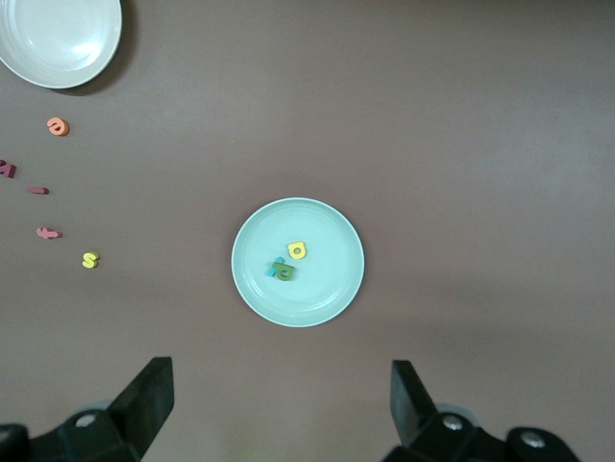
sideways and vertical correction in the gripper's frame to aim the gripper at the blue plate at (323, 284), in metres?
right 0.036 and down 0.069

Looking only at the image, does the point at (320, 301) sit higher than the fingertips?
yes

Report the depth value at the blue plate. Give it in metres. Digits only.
0.581

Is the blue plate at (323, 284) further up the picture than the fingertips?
yes

